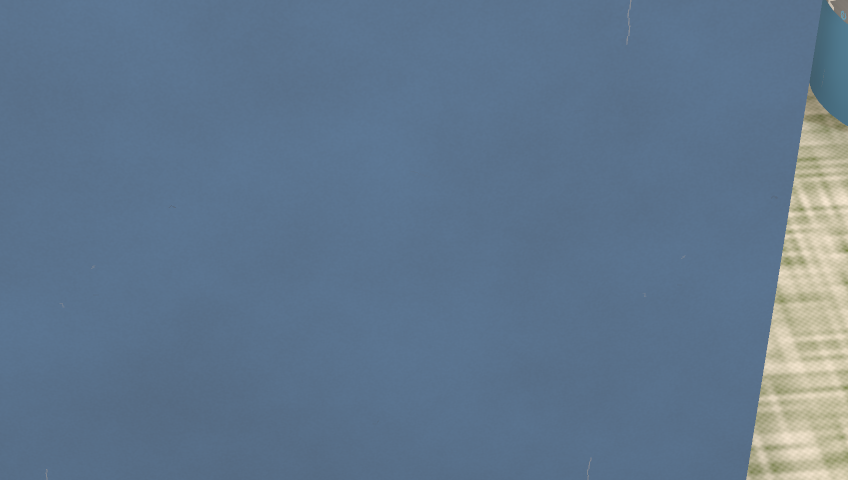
**Question:** How much distance separates the camera from point x=401, y=451? Measure in cm. Number only.
**Answer:** 54.1

**Question:** How much distance separates the camera from point x=358, y=287? Measure in cm. Number only.
**Answer:** 50.5

**Question:** How much distance separates the camera from point x=581, y=187? Measure in cm. Number only.
**Answer:** 48.8

**Question:** How much distance separates the camera from point x=772, y=51? Measure in cm. Number only.
**Answer:** 46.5

**Question:** How much distance separates the camera from point x=614, y=370? Measure in cm. Number only.
**Answer:** 52.6

**Question:** How much distance separates the camera from point x=482, y=284? Measure in cm. Number only.
**Answer:** 50.6

**Question:** Work out how far point x=156, y=473 is from the camera's viewpoint. Measure in cm. Number only.
**Answer:** 54.3

**Question:** Estimate, in the real 3D scene, the distance from point x=482, y=284 to point x=401, y=451. Measure in cm. Number only.
**Answer:** 6.2

